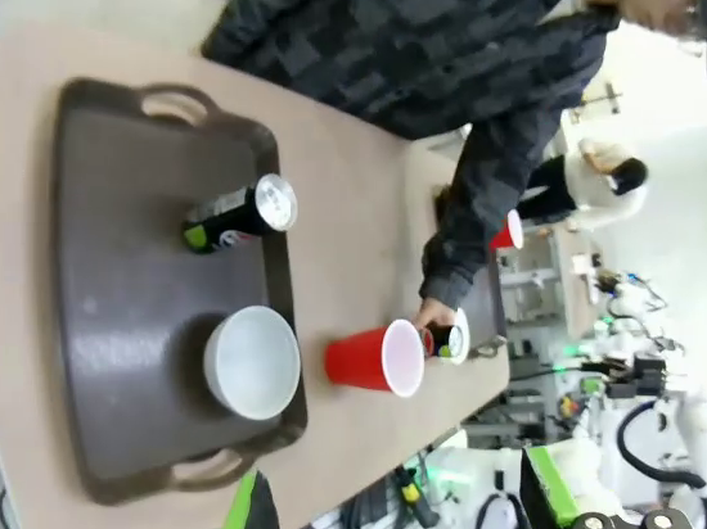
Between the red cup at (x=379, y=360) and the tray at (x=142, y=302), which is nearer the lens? the tray
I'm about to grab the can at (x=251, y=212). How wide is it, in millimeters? ~47 mm
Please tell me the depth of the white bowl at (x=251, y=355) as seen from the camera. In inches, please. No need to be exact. ~20 in
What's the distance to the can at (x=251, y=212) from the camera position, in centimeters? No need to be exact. ~41 cm
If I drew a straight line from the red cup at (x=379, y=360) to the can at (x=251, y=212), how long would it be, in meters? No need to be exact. ~0.25 m
